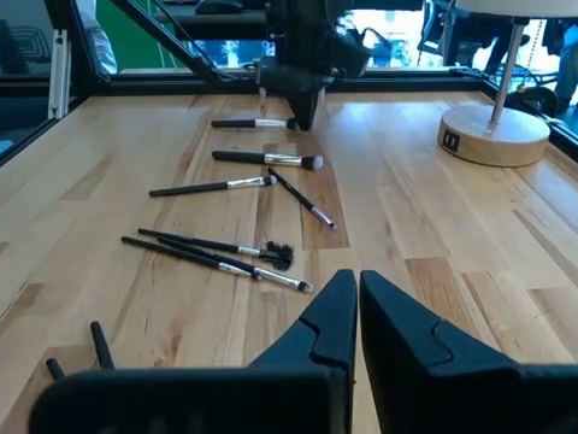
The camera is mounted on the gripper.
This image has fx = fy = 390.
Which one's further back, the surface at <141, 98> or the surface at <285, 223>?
surface at <141, 98>
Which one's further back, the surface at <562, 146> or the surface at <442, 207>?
surface at <562, 146>
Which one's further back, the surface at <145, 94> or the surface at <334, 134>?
surface at <145, 94>
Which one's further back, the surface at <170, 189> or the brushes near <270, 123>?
brushes near <270, 123>
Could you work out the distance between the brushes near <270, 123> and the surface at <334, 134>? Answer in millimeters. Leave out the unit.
99
